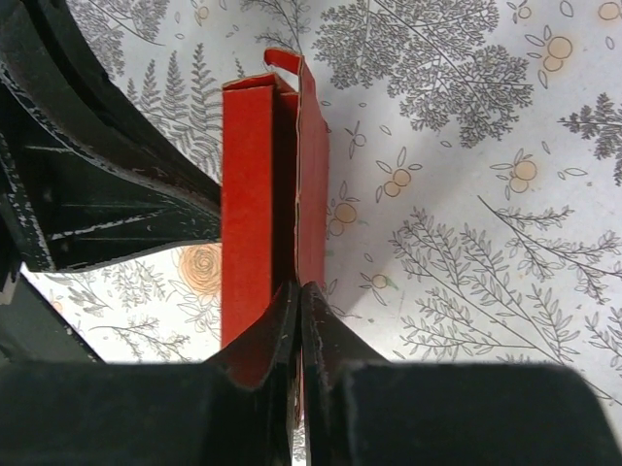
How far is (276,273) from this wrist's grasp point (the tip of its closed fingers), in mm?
14

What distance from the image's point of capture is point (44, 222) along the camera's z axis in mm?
145

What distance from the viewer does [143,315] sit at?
0.29 m

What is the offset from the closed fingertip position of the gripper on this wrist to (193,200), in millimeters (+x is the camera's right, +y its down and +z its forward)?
(-44, -33, 21)

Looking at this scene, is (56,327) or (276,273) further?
(56,327)

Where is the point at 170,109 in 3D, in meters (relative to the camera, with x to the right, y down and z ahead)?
(-0.092, -0.081, 0.274)

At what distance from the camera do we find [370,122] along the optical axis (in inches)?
9.23

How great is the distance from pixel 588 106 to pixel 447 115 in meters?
0.06

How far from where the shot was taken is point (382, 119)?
0.23 metres

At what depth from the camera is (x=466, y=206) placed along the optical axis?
221 mm

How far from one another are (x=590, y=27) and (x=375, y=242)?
14.5cm

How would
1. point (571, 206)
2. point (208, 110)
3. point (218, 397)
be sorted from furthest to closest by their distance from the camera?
point (208, 110)
point (571, 206)
point (218, 397)

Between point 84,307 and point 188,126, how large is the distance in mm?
157

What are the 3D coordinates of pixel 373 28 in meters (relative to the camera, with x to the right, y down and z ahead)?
(0.034, -0.112, 0.231)

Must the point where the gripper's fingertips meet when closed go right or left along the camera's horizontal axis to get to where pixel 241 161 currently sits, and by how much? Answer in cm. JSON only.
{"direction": "left", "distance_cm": 2.2}

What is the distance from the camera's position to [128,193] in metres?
0.16

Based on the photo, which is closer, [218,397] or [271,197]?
[218,397]

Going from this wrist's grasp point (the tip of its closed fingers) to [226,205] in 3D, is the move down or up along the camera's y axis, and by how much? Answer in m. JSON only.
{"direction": "up", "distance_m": 0.031}

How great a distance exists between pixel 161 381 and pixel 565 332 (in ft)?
0.75

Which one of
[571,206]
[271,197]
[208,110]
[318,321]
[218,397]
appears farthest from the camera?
[208,110]

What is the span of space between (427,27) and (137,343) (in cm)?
27.1

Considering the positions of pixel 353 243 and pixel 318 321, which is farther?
pixel 353 243

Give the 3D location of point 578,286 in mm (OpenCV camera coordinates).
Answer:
(131, 27, 207)

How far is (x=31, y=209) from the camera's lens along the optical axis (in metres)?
0.14

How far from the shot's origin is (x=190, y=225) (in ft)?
0.59

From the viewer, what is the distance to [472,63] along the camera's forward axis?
217mm

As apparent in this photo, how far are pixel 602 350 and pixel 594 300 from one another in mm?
25
